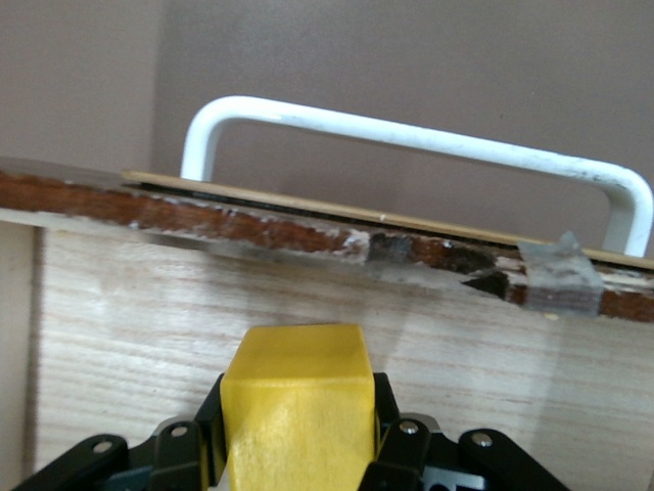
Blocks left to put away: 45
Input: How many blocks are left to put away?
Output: There are 45 blocks left to put away.
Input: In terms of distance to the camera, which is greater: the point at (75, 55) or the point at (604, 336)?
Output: the point at (75, 55)
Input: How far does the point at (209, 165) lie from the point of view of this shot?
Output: 0.138 m
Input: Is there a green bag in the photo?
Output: No, there isn't.
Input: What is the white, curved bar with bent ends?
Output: It is a handle.
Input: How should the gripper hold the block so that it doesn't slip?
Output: Firmly, by two opposite sides.
